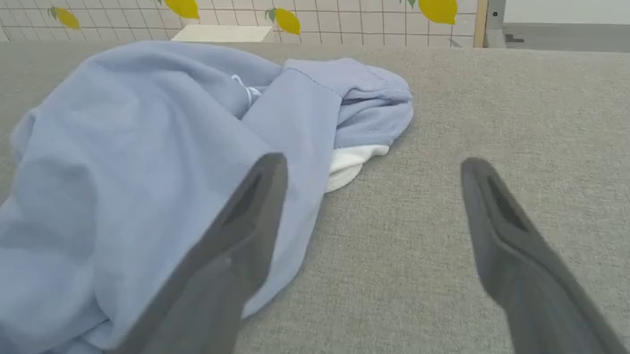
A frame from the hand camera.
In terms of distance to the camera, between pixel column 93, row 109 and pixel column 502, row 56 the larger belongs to pixel column 502, row 56.
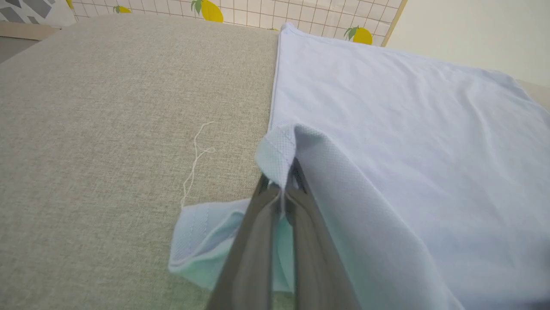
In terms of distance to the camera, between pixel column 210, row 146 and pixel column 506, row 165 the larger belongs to pixel column 506, row 165.
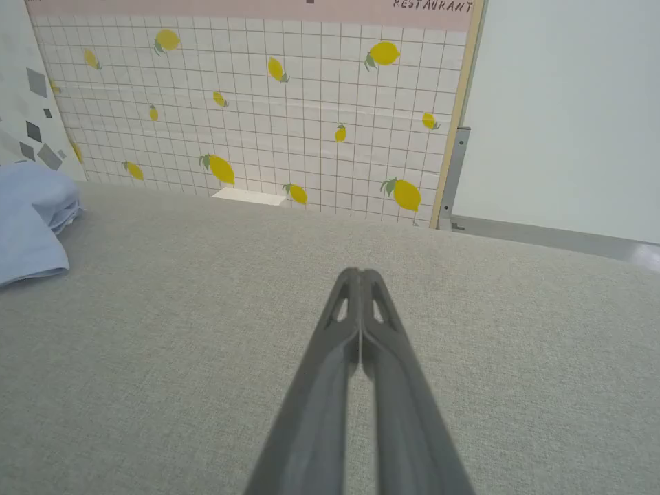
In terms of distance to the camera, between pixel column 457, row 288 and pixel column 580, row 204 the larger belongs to pixel column 580, row 204.
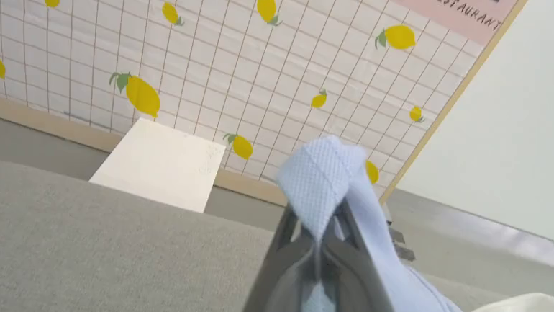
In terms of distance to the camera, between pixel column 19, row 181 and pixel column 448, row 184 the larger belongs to pixel column 448, row 184.
